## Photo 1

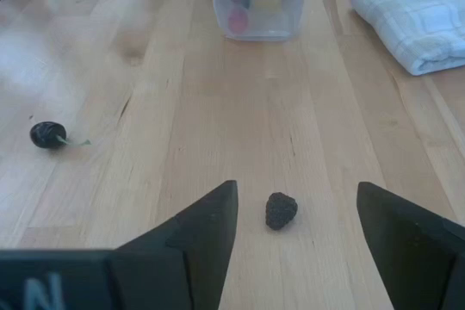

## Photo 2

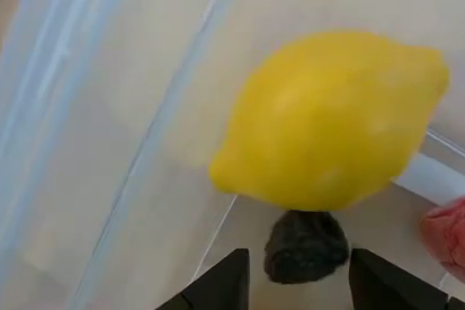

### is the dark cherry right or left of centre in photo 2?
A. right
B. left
A. right

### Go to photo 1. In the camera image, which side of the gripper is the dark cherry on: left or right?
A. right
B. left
B. left

